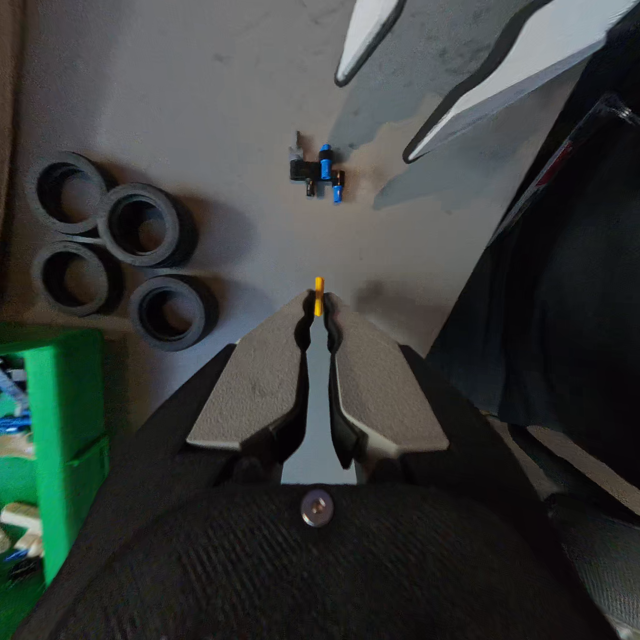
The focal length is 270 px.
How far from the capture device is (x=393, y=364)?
8.7cm

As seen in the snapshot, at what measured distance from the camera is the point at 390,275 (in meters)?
0.17

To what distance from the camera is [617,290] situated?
6.66 inches

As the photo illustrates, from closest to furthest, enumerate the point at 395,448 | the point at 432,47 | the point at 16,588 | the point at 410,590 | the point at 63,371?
the point at 410,590
the point at 395,448
the point at 63,371
the point at 432,47
the point at 16,588

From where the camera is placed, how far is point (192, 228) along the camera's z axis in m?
0.15

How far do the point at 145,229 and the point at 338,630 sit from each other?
0.621ft

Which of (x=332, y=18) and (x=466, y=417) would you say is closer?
(x=466, y=417)

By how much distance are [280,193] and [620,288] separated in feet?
0.72

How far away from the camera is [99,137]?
15.2cm

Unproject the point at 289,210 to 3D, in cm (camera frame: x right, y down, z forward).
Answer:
(-1.8, -6.6, 16.2)

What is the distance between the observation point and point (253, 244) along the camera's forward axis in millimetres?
165

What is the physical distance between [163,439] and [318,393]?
0.12 metres

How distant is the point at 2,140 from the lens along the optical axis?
0.470 ft

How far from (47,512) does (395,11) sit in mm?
258

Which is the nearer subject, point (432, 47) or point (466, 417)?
point (466, 417)

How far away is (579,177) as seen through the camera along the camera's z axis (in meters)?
0.20

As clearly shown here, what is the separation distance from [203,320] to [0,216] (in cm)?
12.7

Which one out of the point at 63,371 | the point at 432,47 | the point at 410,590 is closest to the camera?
the point at 410,590

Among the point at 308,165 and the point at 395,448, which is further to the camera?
the point at 308,165

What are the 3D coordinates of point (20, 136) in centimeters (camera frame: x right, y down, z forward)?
(-16.7, -10.2, 15.0)

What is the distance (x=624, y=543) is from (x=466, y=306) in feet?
0.73

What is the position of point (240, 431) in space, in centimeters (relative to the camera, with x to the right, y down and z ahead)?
(-2.0, 2.8, 6.7)

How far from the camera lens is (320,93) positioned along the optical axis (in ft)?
0.49
